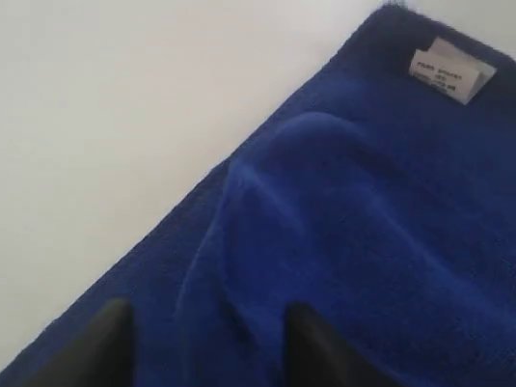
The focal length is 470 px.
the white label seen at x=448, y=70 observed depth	18.8 centimeters
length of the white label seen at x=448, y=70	2.9 centimeters
